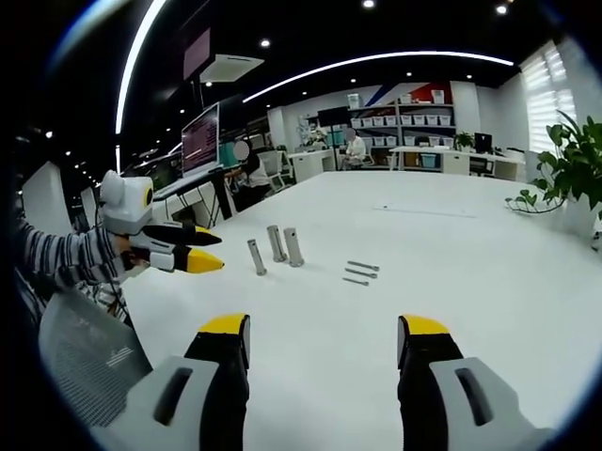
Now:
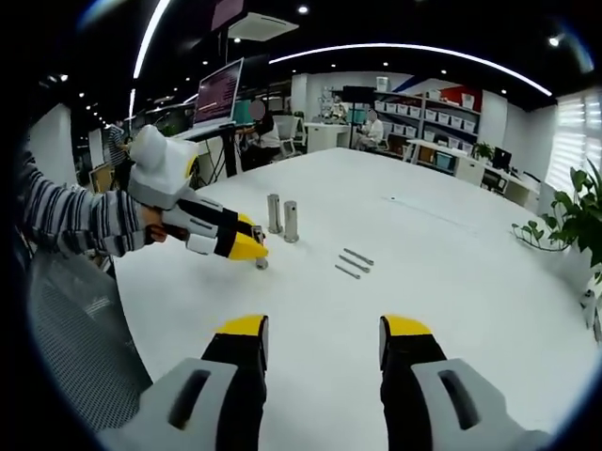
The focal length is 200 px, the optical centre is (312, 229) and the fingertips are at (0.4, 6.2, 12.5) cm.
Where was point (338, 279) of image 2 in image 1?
[346, 290]
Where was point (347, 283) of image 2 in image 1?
[356, 292]
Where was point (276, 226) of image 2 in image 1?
[280, 255]
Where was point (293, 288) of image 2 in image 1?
[306, 306]
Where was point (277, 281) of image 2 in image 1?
[286, 301]
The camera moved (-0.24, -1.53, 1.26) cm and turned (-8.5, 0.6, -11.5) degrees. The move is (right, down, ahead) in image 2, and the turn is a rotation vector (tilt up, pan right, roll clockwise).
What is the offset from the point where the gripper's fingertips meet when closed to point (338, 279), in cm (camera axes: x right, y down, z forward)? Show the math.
In image 1: (346, 290)
Lens distortion: too large to triangulate
Estimated depth ≈ 25.5 cm
Right of the camera = (x - centre x) × depth / focal length = (338 - 312) × 25.5 / 200 = 3.3 cm
Down from the camera = (y - centre y) × depth / focal length = (279 - 229) × 25.5 / 200 = 6.4 cm
From the fingertips = (right, down, depth) - fingertips = (3.3, 6.4, 25.5) - (0.4, 6.2, 12.5) = (2.9, 0.2, 13.0) cm
Is that point where the fingertips would close? no
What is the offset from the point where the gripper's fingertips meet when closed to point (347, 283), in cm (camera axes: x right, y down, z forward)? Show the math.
In image 1: (356, 292)
Lens distortion: too large to triangulate
Estimated depth ≈ 25.0 cm
Right of the camera ≈ 4.5 cm
Down from the camera ≈ 6.9 cm
From the fingertips = (right, down, depth) - fingertips = (4.5, 6.9, 25.0) - (0.4, 6.2, 12.5) = (4.1, 0.7, 12.5) cm
Is that point where the fingertips would close? no
